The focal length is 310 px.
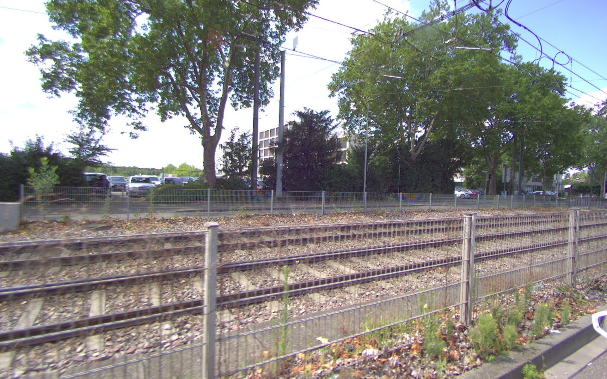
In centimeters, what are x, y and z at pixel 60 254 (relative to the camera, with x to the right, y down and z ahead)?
(-520, 127, 660)

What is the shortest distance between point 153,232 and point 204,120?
13.1m

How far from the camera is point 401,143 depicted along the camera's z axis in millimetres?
30601

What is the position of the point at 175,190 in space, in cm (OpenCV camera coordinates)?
(-842, -9, 2009)

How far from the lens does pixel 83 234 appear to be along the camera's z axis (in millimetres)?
8323

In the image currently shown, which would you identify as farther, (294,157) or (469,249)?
(294,157)

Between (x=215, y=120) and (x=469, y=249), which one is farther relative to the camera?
(x=215, y=120)

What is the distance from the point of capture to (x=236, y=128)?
22082mm

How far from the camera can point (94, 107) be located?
1799 cm

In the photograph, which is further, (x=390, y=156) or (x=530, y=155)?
(x=530, y=155)

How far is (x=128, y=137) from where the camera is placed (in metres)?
18.8

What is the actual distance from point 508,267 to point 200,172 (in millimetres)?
18714

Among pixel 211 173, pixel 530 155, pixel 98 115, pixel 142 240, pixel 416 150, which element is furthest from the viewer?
pixel 530 155

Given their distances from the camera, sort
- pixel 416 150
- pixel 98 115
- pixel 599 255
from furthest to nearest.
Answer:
pixel 416 150 → pixel 98 115 → pixel 599 255

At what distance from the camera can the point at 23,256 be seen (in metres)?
6.28

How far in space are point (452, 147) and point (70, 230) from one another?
38.8 metres

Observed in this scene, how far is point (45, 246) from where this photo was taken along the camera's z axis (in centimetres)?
664

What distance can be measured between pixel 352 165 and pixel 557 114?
2265 centimetres

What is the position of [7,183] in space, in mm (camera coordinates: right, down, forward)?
(-14833, -426, 15460)

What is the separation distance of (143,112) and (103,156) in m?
3.25

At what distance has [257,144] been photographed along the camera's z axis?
893 inches

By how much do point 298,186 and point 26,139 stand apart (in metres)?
16.3

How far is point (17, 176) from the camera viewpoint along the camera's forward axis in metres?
15.7
